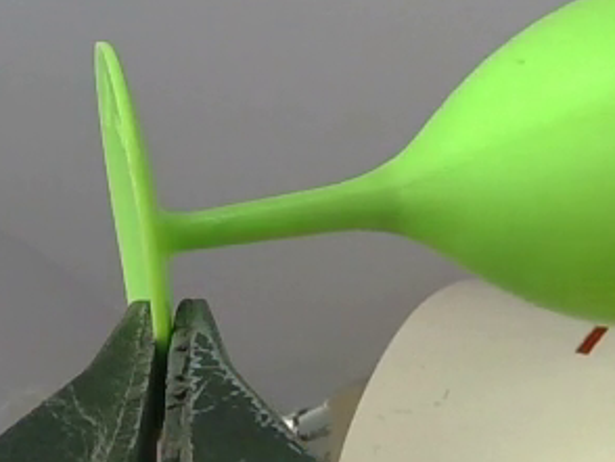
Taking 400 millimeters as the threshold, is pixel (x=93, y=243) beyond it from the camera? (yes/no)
Yes.
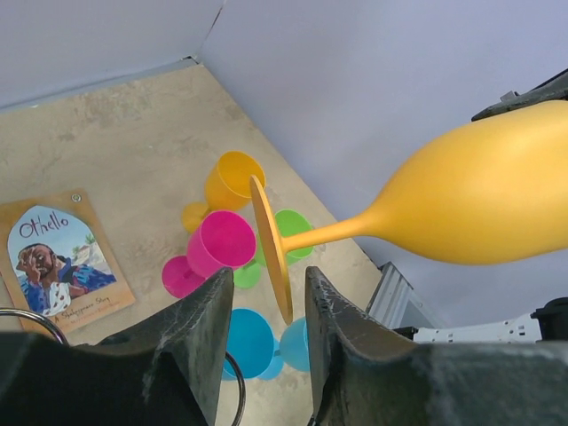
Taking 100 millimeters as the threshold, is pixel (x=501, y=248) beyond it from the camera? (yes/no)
Yes.
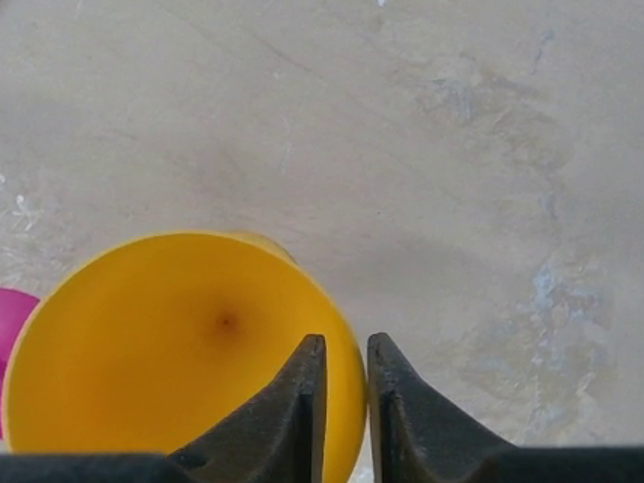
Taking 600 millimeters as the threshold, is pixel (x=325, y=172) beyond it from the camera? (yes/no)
No.
